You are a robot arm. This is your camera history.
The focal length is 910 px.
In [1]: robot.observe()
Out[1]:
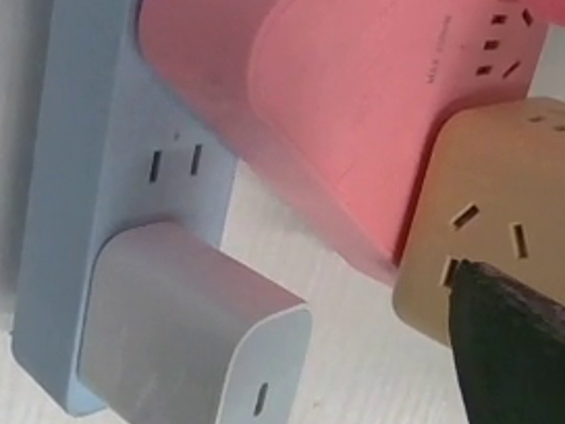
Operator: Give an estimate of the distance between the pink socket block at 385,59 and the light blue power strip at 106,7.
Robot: 2.3 in
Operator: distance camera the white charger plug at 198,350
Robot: 7.2 in
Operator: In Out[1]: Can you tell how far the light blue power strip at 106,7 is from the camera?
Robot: 7.0 in
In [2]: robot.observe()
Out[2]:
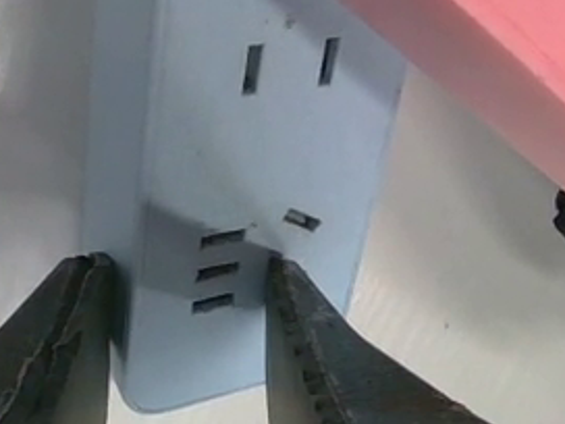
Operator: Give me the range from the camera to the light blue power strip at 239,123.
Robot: 5.0 in
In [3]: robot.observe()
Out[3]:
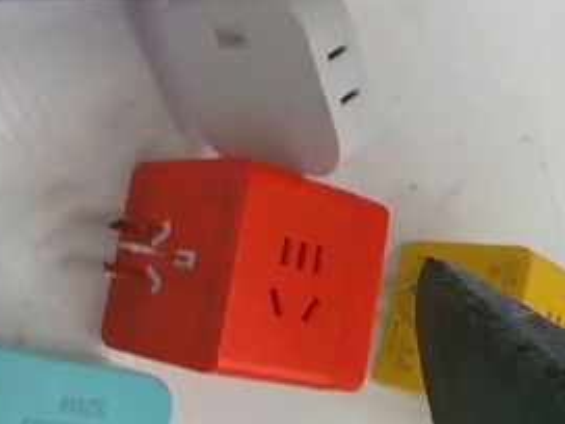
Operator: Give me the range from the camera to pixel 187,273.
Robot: 10.0 in
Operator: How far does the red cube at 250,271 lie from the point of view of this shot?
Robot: 9.6 in
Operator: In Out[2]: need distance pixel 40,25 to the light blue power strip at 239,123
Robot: 1.6 in
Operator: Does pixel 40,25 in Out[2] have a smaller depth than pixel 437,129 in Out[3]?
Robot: yes
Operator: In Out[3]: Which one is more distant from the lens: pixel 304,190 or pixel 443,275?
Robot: pixel 304,190
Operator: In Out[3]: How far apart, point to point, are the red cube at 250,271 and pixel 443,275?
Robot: 4.4 in
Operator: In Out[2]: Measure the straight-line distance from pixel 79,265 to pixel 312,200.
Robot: 1.5 in
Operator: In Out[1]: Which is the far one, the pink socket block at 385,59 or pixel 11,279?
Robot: pixel 11,279
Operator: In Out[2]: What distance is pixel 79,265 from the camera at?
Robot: 5.3 in
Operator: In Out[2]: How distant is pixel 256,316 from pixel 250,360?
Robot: 0.3 in
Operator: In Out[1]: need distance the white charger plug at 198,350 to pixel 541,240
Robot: 3.1 in
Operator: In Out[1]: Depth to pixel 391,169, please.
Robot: 8.1 in
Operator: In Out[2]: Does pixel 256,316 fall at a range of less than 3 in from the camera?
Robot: no
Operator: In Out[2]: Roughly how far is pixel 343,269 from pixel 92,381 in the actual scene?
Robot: 2.3 in
